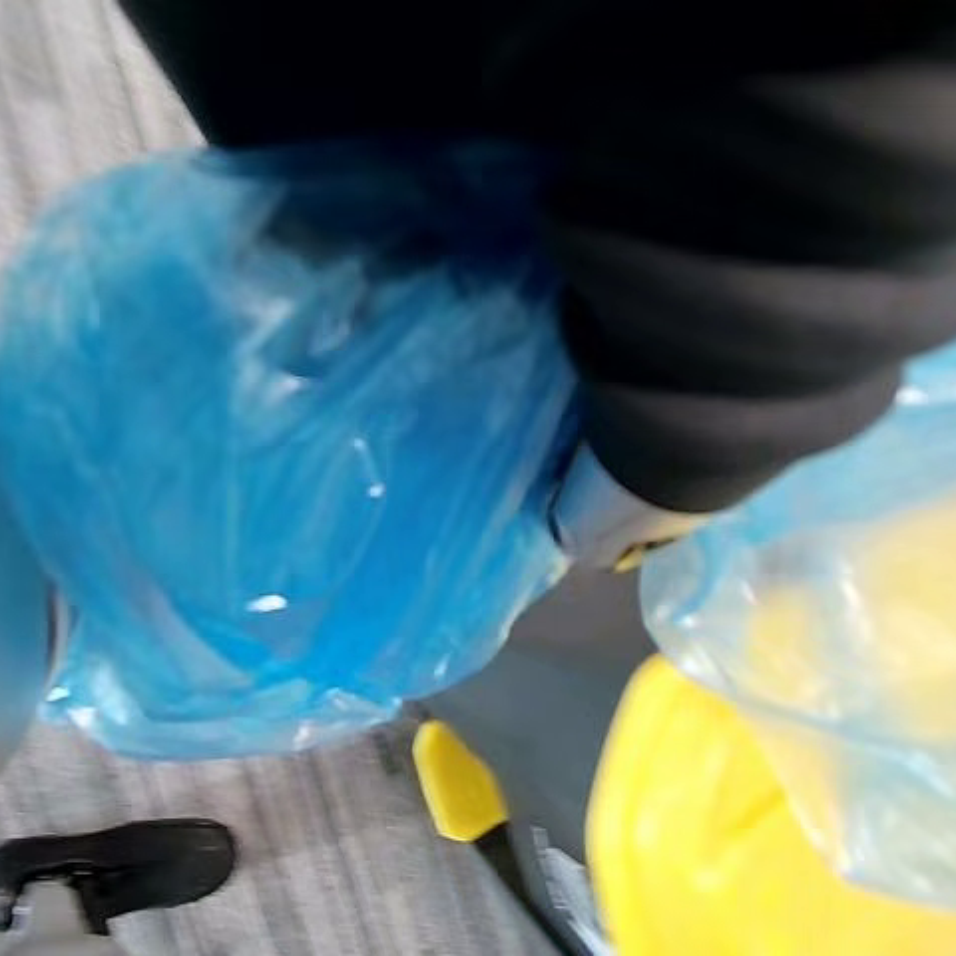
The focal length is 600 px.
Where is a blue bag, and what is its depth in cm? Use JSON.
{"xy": [279, 373], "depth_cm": 8.3}
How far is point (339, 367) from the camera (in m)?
0.084
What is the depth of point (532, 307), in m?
0.084
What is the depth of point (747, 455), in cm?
6.8
